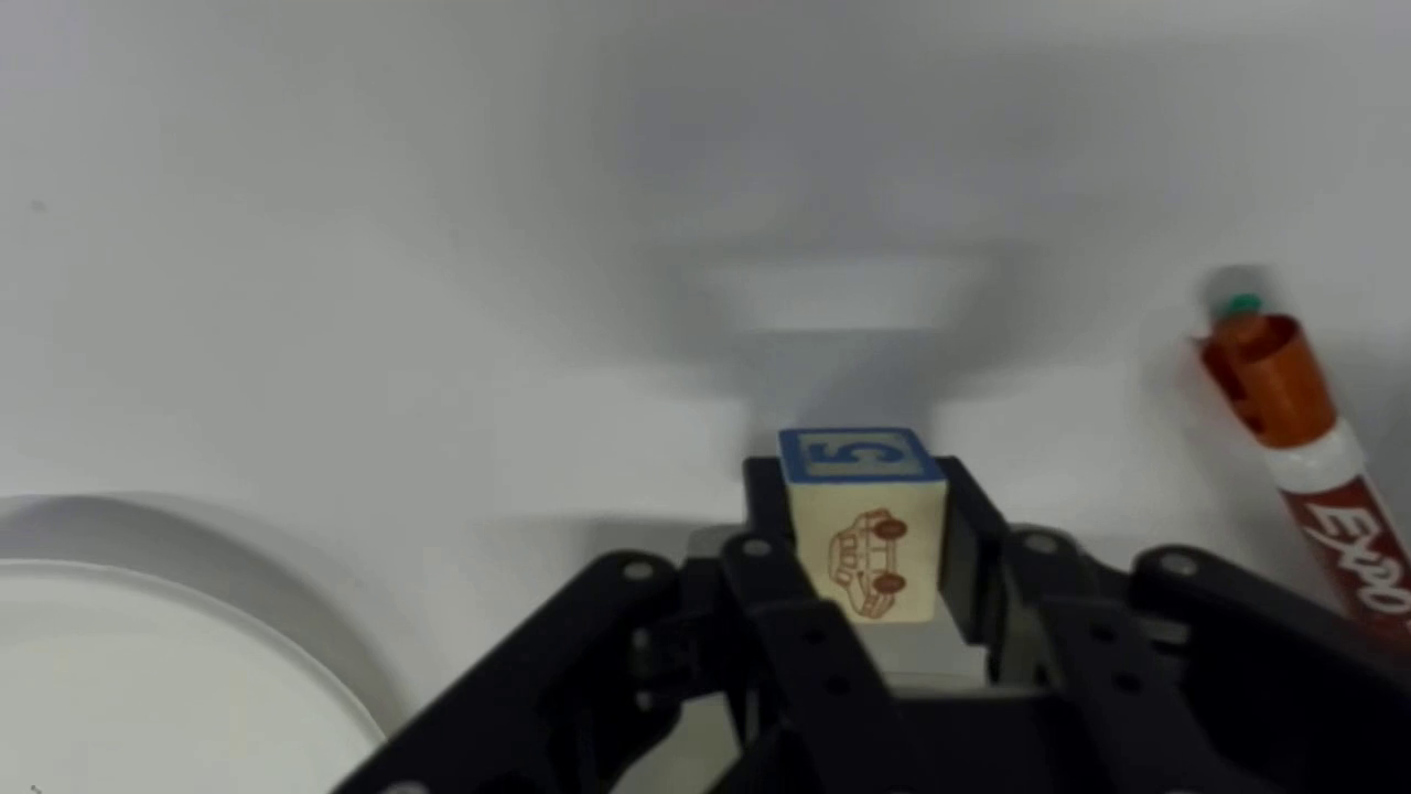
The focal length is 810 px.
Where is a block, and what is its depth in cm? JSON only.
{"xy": [864, 481], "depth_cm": 15.0}
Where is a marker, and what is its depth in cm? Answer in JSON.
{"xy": [1257, 354], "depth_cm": 16.1}
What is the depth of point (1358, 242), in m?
0.17
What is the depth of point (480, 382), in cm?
17.7
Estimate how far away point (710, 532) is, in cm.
18.5
